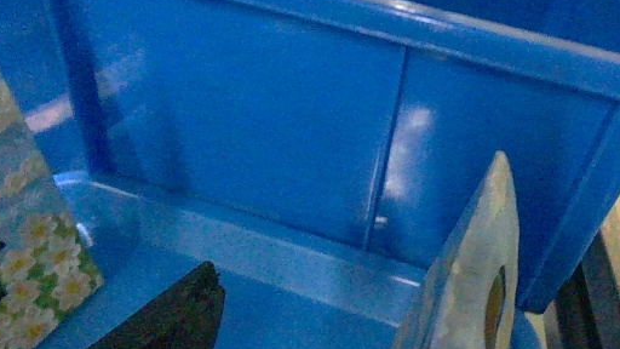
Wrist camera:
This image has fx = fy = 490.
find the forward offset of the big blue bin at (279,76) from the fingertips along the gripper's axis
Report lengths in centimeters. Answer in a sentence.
The approach-axis offset between the TCP and the big blue bin at (279,76) is 15.6 centimeters.
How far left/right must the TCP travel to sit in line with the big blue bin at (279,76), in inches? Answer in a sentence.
The horizontal offset in the image from the tool tip to the big blue bin at (279,76) is 2.4 inches to the left.
